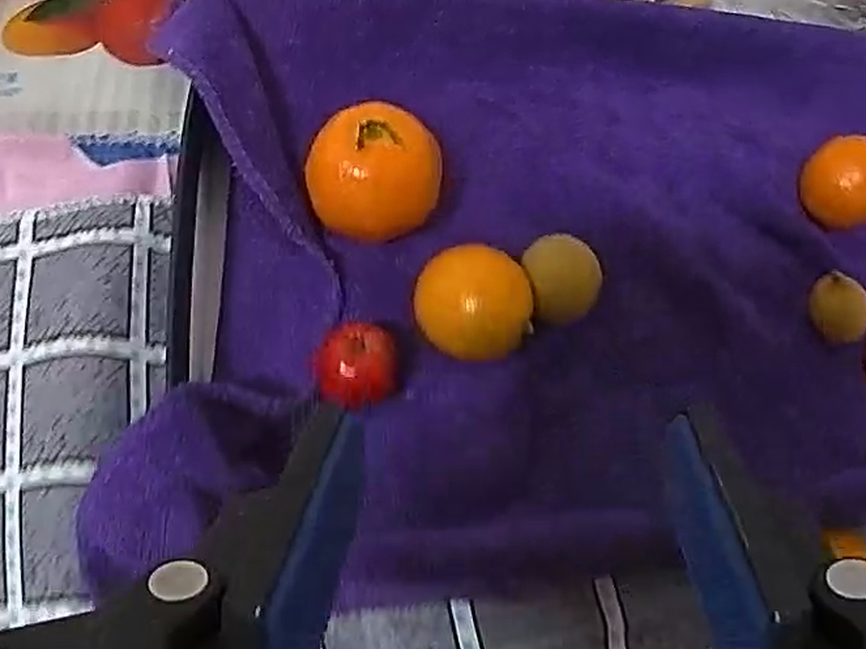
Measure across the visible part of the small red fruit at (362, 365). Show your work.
True size ≈ 2.3 cm
Endpoints: (314, 365), (396, 365)
Size in the image = 396 − 314 = 82 px
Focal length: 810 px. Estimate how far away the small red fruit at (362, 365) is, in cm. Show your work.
Depth = focal length × true size ÷ size in the image = 810 × 2.3 ÷ 82 = 22.7 cm
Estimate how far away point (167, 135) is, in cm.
26.7
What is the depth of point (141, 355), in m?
0.217
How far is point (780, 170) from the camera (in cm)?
32.3
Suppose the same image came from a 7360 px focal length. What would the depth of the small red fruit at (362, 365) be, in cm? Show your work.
Depth = focal length × true size ÷ size in the image = 7360 × 2.3 ÷ 82 = 206.4 cm
